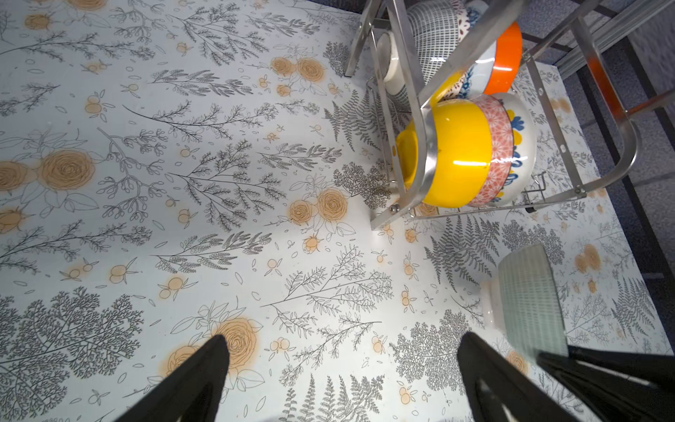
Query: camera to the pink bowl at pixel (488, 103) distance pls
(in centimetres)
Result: 23.2 centimeters
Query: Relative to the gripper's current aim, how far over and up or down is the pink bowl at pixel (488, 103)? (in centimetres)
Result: right by 14.5 centimeters, up by 7.0 centimeters
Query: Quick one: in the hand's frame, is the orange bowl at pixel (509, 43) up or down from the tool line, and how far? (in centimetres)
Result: up by 12.5 centimeters
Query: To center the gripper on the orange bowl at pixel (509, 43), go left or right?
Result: right
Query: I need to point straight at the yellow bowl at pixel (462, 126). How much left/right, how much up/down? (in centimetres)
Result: right by 11.3 centimeters, up by 5.3 centimeters
